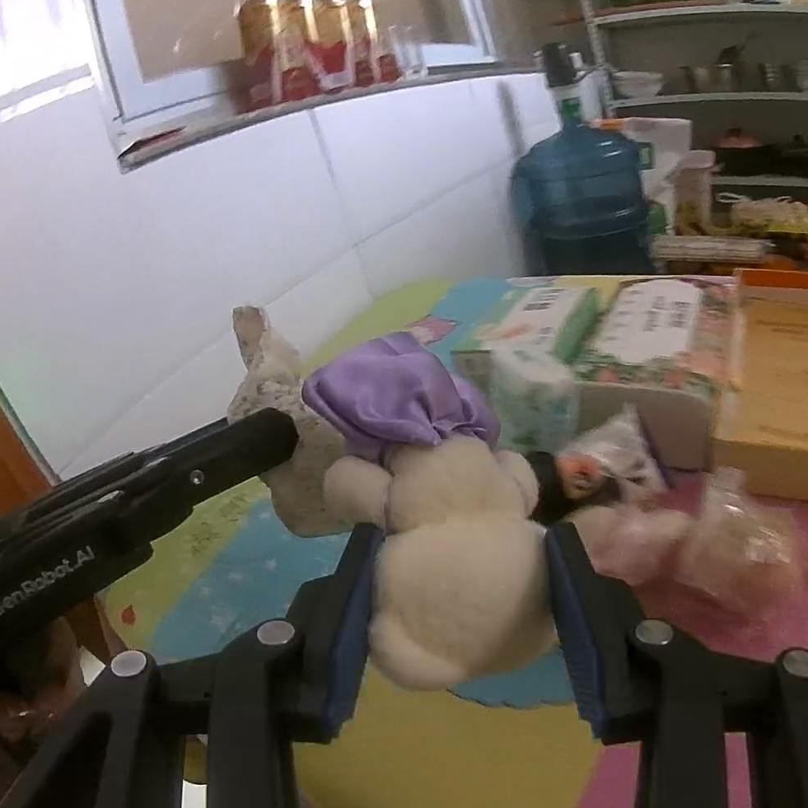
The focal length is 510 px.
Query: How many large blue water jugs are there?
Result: There is one large blue water jug.
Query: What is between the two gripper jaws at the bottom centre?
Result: It is a fluffy cream plush toy.
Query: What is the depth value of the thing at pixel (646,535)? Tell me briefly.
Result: The depth is 0.189 m.
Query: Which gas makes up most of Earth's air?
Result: Nitrogen.
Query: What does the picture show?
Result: A black gripper holds a cream plush toy with purple fabric on it above a colourful table cluttered with boxes and small wrapped items.
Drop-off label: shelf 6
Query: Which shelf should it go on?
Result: Shelf 6.
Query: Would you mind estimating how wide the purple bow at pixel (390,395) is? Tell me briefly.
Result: Somewhere near 0.044 m.
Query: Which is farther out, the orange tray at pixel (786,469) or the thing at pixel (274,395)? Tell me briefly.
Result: The orange tray.
